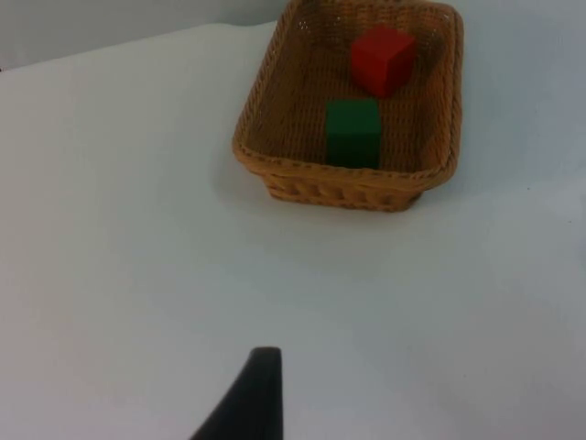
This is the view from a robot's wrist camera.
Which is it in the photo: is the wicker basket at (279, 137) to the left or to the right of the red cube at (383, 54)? left
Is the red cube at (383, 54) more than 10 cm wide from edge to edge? no
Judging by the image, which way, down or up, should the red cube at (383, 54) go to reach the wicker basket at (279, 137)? down
